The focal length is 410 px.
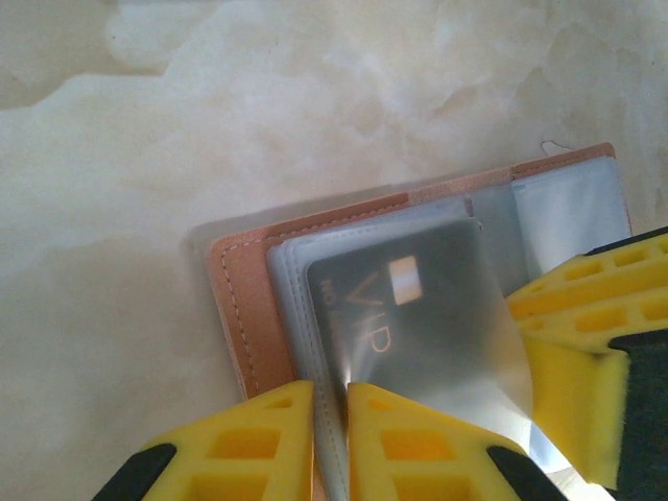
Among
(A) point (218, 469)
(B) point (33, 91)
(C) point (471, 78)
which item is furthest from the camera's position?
(C) point (471, 78)

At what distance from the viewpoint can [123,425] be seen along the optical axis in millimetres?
86

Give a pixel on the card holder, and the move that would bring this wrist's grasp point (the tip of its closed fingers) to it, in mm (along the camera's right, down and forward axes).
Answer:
(245, 312), offset (-20, -21, 2)

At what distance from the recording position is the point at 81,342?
84 millimetres

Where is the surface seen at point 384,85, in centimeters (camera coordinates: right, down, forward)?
(1.7, -4.9, 11.9)

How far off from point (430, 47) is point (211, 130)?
0.250 feet

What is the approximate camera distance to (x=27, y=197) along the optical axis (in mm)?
80

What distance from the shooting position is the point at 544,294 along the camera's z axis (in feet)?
0.373

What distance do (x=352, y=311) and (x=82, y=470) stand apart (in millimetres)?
65

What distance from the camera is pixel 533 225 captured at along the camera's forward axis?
0.131 metres

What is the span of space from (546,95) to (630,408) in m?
0.117

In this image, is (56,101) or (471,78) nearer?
(56,101)

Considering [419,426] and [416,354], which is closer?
[419,426]

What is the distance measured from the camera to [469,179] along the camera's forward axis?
0.128 meters

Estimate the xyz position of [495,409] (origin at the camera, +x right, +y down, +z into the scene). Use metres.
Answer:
(0.045, 0.042, 0.110)

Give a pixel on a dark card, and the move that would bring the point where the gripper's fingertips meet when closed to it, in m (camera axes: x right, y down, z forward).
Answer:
(418, 324), offset (0.022, -0.017, 0.010)

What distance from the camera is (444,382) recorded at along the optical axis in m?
0.105

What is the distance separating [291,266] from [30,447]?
0.063 metres

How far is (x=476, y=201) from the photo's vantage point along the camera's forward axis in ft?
0.402
